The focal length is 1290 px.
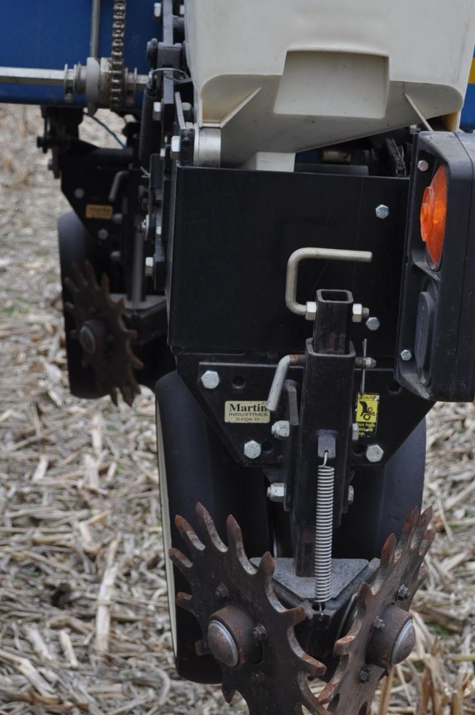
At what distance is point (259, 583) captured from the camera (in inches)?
80.1

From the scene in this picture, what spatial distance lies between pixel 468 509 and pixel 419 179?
286 cm

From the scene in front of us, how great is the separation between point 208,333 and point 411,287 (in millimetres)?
346

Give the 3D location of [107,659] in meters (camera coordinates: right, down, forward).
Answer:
(-0.38, 0.89, 3.80)

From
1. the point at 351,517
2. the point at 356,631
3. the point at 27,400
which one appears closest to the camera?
the point at 356,631

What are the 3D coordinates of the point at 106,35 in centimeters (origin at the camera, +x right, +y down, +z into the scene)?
(-29, -71, 281)

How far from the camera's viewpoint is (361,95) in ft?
6.82

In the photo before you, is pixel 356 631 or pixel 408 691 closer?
pixel 356 631

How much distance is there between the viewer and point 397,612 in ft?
6.88

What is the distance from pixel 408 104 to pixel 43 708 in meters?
2.13

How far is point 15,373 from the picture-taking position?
612 cm

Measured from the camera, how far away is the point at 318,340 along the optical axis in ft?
6.73

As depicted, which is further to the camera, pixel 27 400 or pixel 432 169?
pixel 27 400

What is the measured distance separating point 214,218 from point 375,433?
46cm

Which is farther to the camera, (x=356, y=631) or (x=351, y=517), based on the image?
(x=351, y=517)

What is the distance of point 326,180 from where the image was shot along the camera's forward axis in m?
2.10

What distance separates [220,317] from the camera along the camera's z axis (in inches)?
84.2

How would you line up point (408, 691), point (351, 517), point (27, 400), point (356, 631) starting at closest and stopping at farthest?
point (356, 631) < point (351, 517) < point (408, 691) < point (27, 400)

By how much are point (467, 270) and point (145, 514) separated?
2930 millimetres

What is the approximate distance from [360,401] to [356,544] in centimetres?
40

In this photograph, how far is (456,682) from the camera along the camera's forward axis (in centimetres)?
362

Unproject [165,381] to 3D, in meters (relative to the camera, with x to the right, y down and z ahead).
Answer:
(-0.15, 0.05, 2.65)

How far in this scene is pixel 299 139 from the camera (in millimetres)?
2174
